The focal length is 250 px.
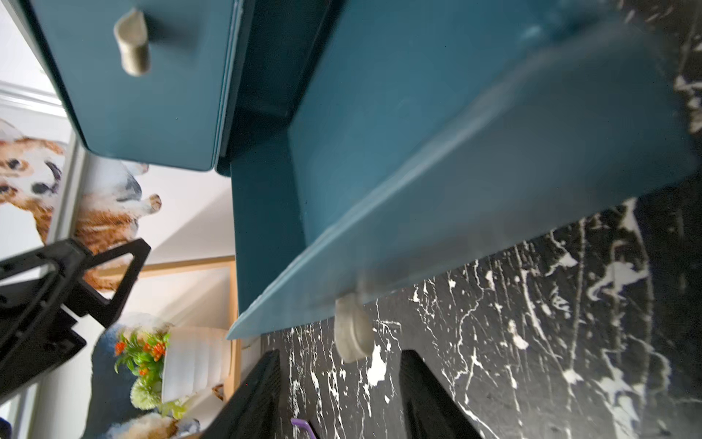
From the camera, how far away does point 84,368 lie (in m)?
0.501

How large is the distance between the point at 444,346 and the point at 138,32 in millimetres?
235

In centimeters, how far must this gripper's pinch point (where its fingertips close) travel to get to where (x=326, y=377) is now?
26.9

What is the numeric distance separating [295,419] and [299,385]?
44 mm

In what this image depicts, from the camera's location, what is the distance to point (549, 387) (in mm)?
127

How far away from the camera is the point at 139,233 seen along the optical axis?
0.598m

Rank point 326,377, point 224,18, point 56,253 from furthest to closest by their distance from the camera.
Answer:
point 326,377 > point 56,253 > point 224,18

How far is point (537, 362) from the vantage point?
0.434 feet

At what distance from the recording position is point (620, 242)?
0.360 ft

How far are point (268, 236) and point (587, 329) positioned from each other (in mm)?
193

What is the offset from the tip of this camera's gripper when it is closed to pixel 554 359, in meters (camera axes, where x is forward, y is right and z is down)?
(0.031, 0.110, 0.015)

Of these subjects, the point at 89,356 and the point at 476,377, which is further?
the point at 89,356

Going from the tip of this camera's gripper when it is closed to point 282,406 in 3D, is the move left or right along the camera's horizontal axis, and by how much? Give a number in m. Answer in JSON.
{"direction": "left", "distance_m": 0.020}

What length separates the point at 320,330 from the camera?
34.9cm

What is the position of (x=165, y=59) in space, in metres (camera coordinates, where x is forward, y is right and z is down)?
(0.118, -0.084, -0.074)

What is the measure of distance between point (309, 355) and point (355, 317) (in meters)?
0.323

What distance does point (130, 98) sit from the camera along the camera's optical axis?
0.434 ft

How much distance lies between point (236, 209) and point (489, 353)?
0.639 feet

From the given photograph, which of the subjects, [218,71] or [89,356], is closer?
[218,71]

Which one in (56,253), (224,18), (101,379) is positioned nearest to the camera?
(224,18)

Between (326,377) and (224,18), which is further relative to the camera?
(326,377)

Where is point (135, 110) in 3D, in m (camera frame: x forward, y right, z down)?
(0.138, -0.115, -0.059)

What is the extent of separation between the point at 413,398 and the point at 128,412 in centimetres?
69.4

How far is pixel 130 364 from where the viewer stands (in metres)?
0.493

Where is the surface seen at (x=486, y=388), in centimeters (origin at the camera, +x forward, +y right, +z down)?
(15.3, 9.1, 9.6)

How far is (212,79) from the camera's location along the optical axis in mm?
132

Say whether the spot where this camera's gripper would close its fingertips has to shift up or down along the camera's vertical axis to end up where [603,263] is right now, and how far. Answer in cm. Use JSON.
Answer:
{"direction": "up", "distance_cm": 3.3}
